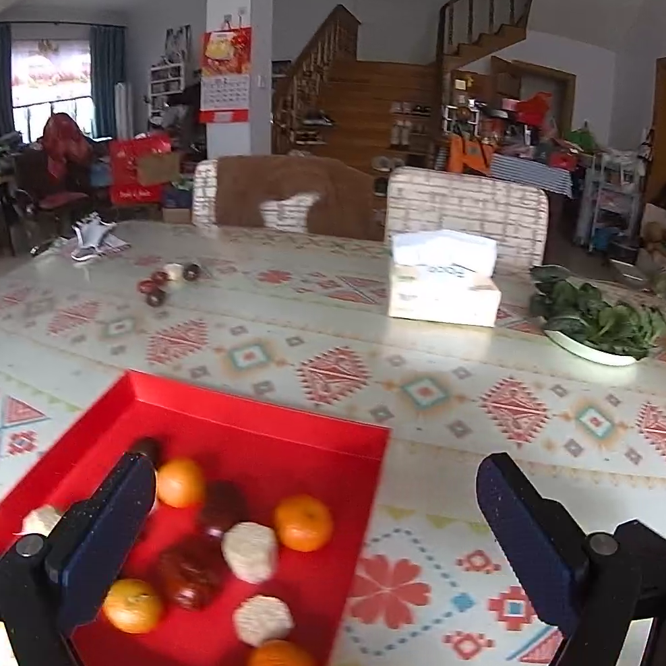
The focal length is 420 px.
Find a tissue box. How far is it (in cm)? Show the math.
Location: (458, 296)
Opposite edges: (441, 321), (447, 268)
Span in pixels = sqrt((447 - 441)**2 + (321 - 268)**2) = 53 px
True span ~ 6.7 cm
Distance from the camera = focal length * true span / span in pixels = 420 * 6.7 / 53 = 53.1 cm
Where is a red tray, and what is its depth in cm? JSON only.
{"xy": [275, 451], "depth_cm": 31.8}
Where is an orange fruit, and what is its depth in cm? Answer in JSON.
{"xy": [301, 518], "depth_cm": 23.1}
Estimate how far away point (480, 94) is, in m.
2.658
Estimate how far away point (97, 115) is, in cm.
554.3
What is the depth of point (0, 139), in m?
2.785
